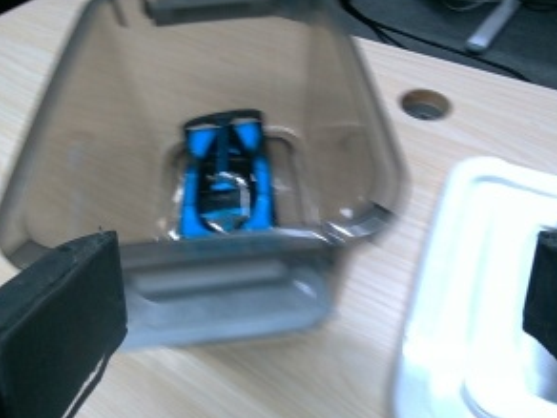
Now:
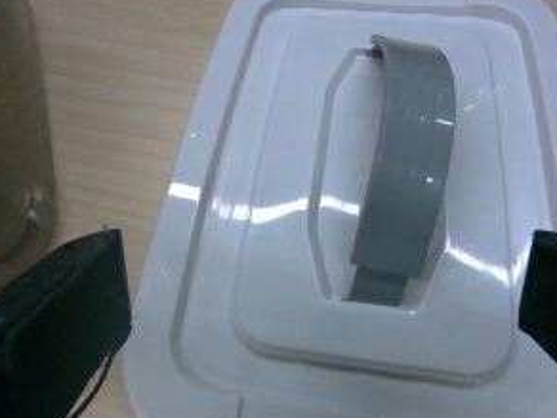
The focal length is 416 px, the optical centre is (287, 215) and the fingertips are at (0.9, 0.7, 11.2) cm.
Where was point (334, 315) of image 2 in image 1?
[535, 405]
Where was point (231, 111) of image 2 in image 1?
[455, 247]
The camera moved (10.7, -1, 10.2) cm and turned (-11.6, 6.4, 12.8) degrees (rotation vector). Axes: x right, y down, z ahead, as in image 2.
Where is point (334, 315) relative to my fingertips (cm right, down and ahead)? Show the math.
In image 1: (535, 405)
Lens distortion: small
With the camera's turn undone = (535, 405) rotated by (11.6, -6.4, -12.8) degrees = (487, 257)
Shift in x = 487 − 334 = 153 px
Pixels from centre = 487 − 287 = 200 px
Depth = (focal length × move right − pixels from centre × move ahead) / shift = (416 × 10.7 − 200 × 10.2) / 153 = (4451.2 − 2040) / 153 = 2411.2 / 153 = 15.8 cm
Right of the camera = (x − centre x) × depth / focal length = (334 − 287) × 15.8 / 416 = 1.8 cm
Down from the camera = (y − centre y) × depth / focal length = (315 − 215) × 15.8 / 416 = 3.8 cm
Offset = (right, down, depth) − fingertips = (1.8, 3.8, 15.8) − (0.9, 0.7, 11.2) = (0.9, 3.1, 4.6) cm
If I closed now, would that point be between the fingertips? no
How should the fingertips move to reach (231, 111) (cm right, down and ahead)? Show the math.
In image 1: (455, 247)
Lens distortion: small
With the camera's turn undone = (455, 247) rotated by (11.6, -6.4, -12.8) degrees = (399, 131)
Shift in x = 399 − 231 = 168 px
Pixels from centre = 399 − 287 = 112 px
Depth = (focal length × move right − pixels from centre × move ahead) / shift = (416 × 10.7 − 112 × 10.2) / 168 = (4451.2 − 1142.4) / 168 = 3308.8 / 168 = 19.7 cm
Right of the camera = (x − centre x) × depth / focal length = (231 − 287) × 19.7 / 416 = -2.7 cm
Down from the camera = (y − centre y) × depth / focal length = (111 − 215) × 19.7 / 416 = -4.9 cm
Offset = (right, down, depth) − fingertips = (-2.7, -4.9, 19.7) − (0.9, 0.7, 11.2) = (-3.6, -5.6, 8.5) cm
If I closed now, would that point be between the fingertips? no
